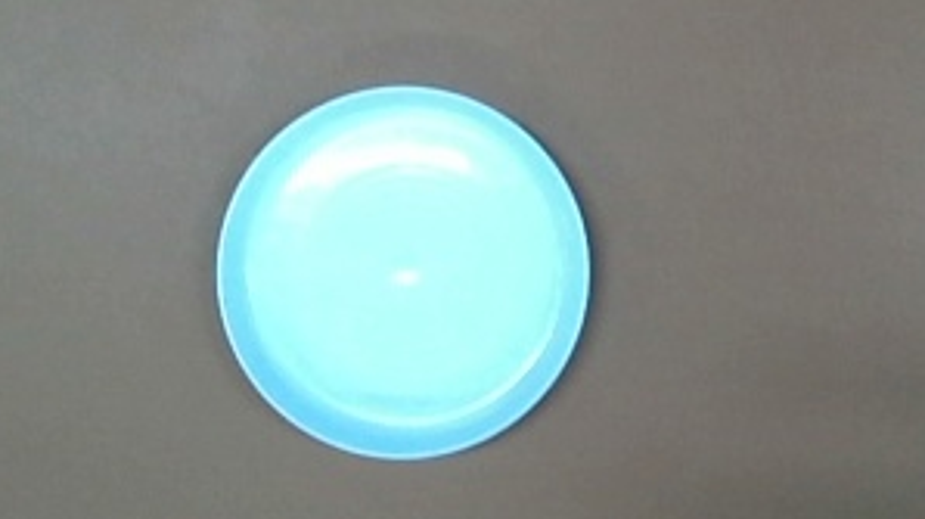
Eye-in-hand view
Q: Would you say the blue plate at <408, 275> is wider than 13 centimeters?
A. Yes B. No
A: A
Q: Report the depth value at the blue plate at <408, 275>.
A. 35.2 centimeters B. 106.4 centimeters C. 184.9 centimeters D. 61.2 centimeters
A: D
